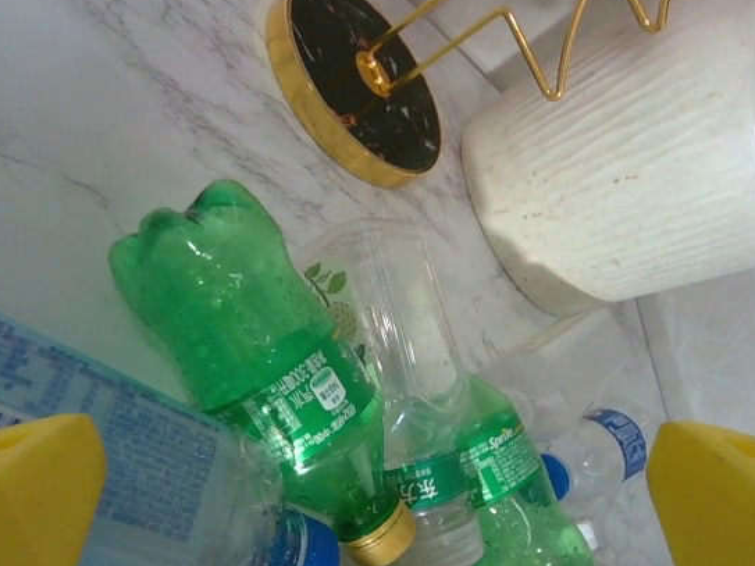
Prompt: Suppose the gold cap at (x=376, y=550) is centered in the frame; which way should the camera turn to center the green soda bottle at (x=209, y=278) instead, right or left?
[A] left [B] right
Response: [A] left

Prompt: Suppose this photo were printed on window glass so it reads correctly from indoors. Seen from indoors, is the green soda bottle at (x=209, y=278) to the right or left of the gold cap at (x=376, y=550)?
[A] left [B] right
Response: [A] left

